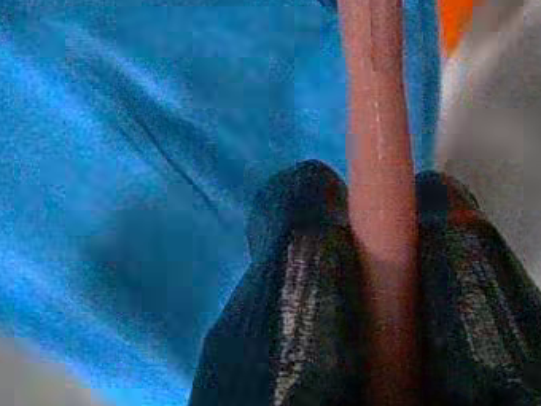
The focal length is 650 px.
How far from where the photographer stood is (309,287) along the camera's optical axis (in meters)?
0.06

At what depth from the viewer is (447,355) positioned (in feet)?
0.20

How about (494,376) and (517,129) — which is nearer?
(494,376)

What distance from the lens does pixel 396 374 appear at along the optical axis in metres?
0.07

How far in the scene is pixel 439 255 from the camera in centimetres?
6.8

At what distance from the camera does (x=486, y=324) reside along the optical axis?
0.06 metres

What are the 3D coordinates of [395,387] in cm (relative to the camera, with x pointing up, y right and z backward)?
(-1.9, 1.3, -6.6)

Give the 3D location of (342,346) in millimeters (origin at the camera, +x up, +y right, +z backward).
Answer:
(-13, 7, -60)

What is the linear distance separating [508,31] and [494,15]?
3.7 cm

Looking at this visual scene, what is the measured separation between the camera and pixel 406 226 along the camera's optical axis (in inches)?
2.79

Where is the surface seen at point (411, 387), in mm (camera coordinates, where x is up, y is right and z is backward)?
(-19, 14, -66)

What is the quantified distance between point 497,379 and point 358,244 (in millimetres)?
21

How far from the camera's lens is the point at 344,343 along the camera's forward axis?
61 mm

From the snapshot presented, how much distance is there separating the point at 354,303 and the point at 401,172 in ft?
0.05

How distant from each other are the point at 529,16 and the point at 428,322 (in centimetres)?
94.9

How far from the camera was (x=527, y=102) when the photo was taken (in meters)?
0.84

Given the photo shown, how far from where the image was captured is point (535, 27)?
887 millimetres
